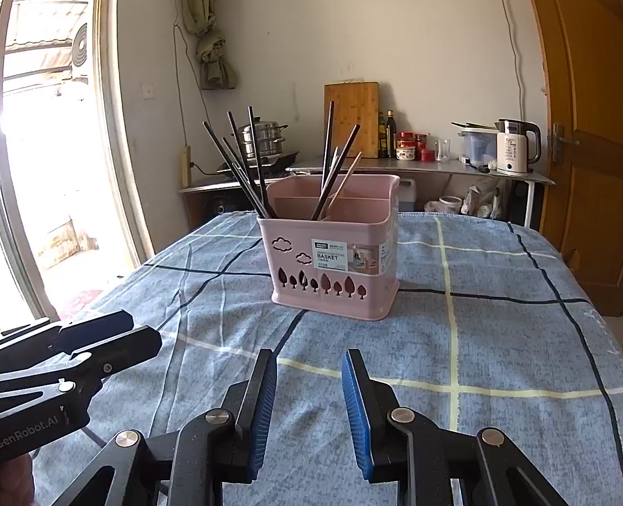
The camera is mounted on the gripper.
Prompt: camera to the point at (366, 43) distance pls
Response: about 1.37 m

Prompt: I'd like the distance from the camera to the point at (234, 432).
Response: about 0.07 m

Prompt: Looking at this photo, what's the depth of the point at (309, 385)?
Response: about 0.24 m

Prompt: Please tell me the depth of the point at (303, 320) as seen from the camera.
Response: about 0.32 m

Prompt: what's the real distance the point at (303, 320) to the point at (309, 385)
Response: about 0.09 m

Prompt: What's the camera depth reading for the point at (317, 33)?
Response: about 1.42 m

